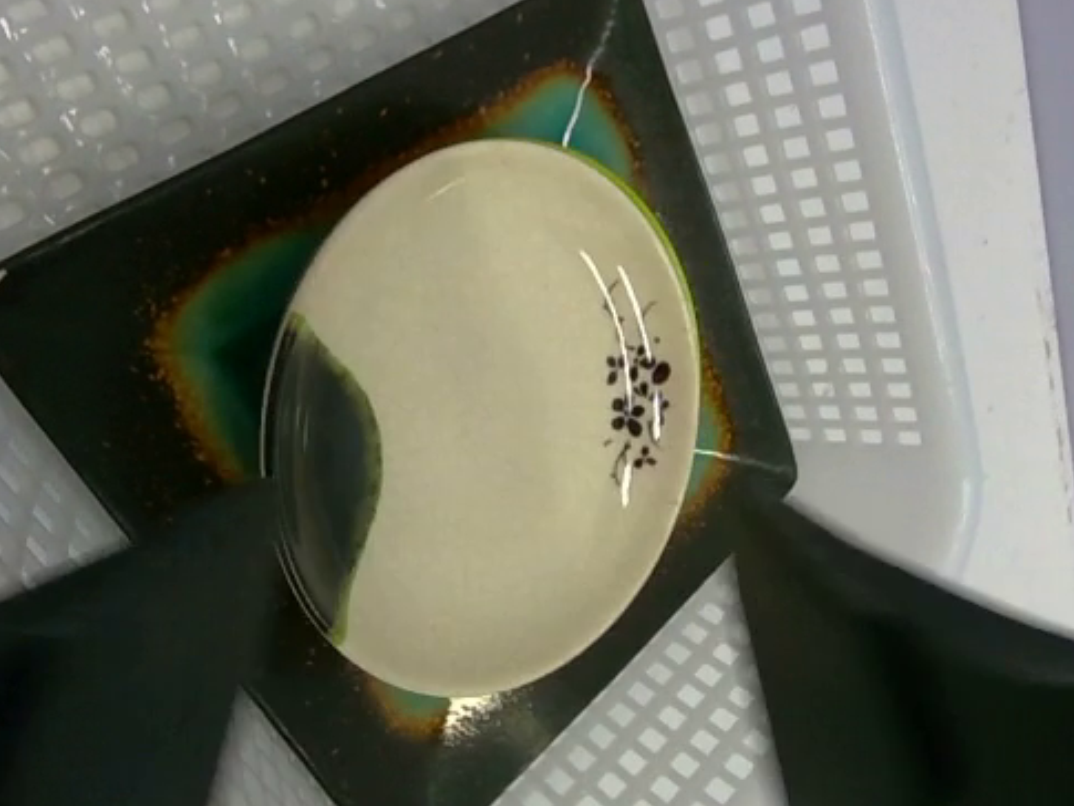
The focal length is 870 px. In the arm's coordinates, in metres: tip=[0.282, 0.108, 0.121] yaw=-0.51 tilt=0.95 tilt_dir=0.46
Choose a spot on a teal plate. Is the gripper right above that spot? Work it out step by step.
Teal plate: pixel (131, 328)
Where the gripper would land: (313, 434)
Offset right in the picture ≈ -0.038 m
Offset up in the picture ≈ 0.027 m
Picture right, in the arm's axes = (cos(yaw), sin(yaw)) = (cos(-0.51), sin(-0.51)) = (0.873, -0.488)
Picture up, in the arm's axes = (-sin(yaw), cos(yaw)) = (0.488, 0.873)
Move = offset right * picture right + offset up * picture up = -0.038 * (0.873, -0.488) + 0.027 * (0.488, 0.873) = (-0.020, 0.042) m
Goal = tip + move = (0.282, 0.108) + (-0.020, 0.042) = (0.262, 0.150) m
Distance to move = sqrt((-0.020)^2 + 0.042^2) = 0.047 m
Lined up (within 0.02 m)? 0.047 >= 0.02, so no
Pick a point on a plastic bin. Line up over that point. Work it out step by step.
Plastic bin: pixel (47, 34)
Where the gripper would land: (313, 434)
Offset right in the picture ≈ -0.044 m
Offset up in the picture ≈ 0.095 m
Picture right, in the arm's axes = (cos(yaw), sin(yaw)) = (cos(-0.51), sin(-0.51)) = (0.873, -0.488)
Picture up, in the arm's axes = (-sin(yaw), cos(yaw)) = (0.488, 0.873)
Move = offset right * picture right + offset up * picture up = -0.044 * (0.873, -0.488) + 0.095 * (0.488, 0.873) = (0.008, 0.104) m
Goal = tip + move = (0.282, 0.108) + (0.008, 0.104) = (0.290, 0.212) m
Distance to move = sqrt(0.008^2 + 0.104^2) = 0.104 m
Lined up to begin with (within 0.02 m)? 0.104 >= 0.02, so no
